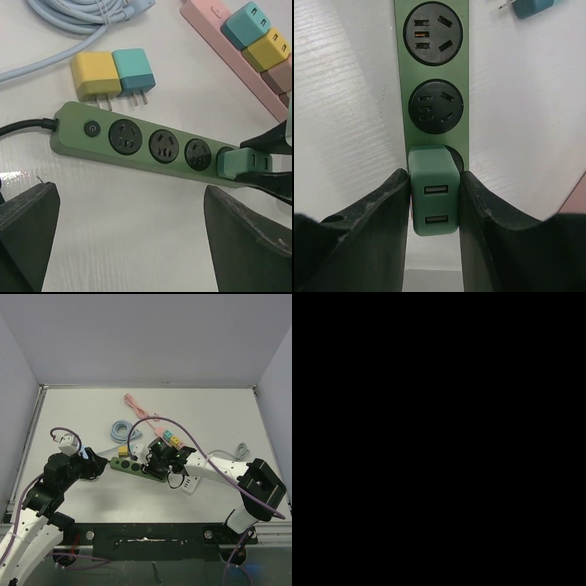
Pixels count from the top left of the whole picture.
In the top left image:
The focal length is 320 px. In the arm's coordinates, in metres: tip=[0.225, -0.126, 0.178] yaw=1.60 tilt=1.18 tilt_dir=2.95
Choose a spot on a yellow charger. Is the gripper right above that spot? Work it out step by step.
Yellow charger: pixel (95, 75)
Where the gripper would land: (47, 209)
Gap right in the image ≈ 0.031 m
Gap up in the image ≈ 0.130 m
Image right, in the arm's axes = (cos(yaw), sin(yaw)) = (cos(1.60), sin(1.60)) = (-0.029, 1.000)
Image up, in the arm's axes = (-sin(yaw), cos(yaw)) = (-1.000, -0.029)
Move = gap right · image right + gap up · image up = 0.031 · (-0.029, 1.000) + 0.130 · (-1.000, -0.029) = (-0.131, 0.027) m
Goal = tip + move = (0.225, -0.126) + (-0.131, 0.027) = (0.094, -0.099) m
Length of the move = √((-0.131)² + 0.027²) = 0.134 m
Lined up (within 0.02 m)? 0.134 ≥ 0.02, so no
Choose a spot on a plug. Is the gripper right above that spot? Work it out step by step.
Plug: pixel (233, 164)
Where the gripper would land: (47, 209)
Gap right in the image ≈ 0.180 m
Gap up in the image ≈ 0.052 m
Image right, in the arm's axes = (cos(yaw), sin(yaw)) = (cos(1.60), sin(1.60)) = (-0.029, 1.000)
Image up, in the arm's axes = (-sin(yaw), cos(yaw)) = (-1.000, -0.029)
Move = gap right · image right + gap up · image up = 0.180 · (-0.029, 1.000) + 0.052 · (-1.000, -0.029) = (-0.057, 0.178) m
Goal = tip + move = (0.225, -0.126) + (-0.057, 0.178) = (0.168, 0.052) m
Length of the move = √((-0.057)² + 0.178²) = 0.187 m
Lined up (within 0.02 m)? 0.187 ≥ 0.02, so no
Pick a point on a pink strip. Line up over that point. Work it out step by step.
Pink strip: pixel (219, 21)
Where the gripper would land: (47, 209)
Gap right in the image ≈ 0.199 m
Gap up in the image ≈ 0.250 m
Image right, in the arm's axes = (cos(yaw), sin(yaw)) = (cos(1.60), sin(1.60)) = (-0.029, 1.000)
Image up, in the arm's axes = (-sin(yaw), cos(yaw)) = (-1.000, -0.029)
Move = gap right · image right + gap up · image up = 0.199 · (-0.029, 1.000) + 0.250 · (-1.000, -0.029) = (-0.256, 0.192) m
Goal = tip + move = (0.225, -0.126) + (-0.256, 0.192) = (-0.031, 0.066) m
Length of the move = √((-0.256)² + 0.192²) = 0.320 m
Lined up before moving (within 0.02 m)? 0.320 ≥ 0.02, so no
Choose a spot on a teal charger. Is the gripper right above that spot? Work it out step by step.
Teal charger: pixel (133, 69)
Where the gripper would land: (47, 209)
Gap right in the image ≈ 0.074 m
Gap up in the image ≈ 0.148 m
Image right, in the arm's axes = (cos(yaw), sin(yaw)) = (cos(1.60), sin(1.60)) = (-0.029, 1.000)
Image up, in the arm's axes = (-sin(yaw), cos(yaw)) = (-1.000, -0.029)
Move = gap right · image right + gap up · image up = 0.074 · (-0.029, 1.000) + 0.148 · (-1.000, -0.029) = (-0.150, 0.070) m
Goal = tip + move = (0.225, -0.126) + (-0.150, 0.070) = (0.075, -0.056) m
Length of the move = √((-0.150)² + 0.070²) = 0.166 m
Lined up (within 0.02 m)? 0.166 ≥ 0.02, so no
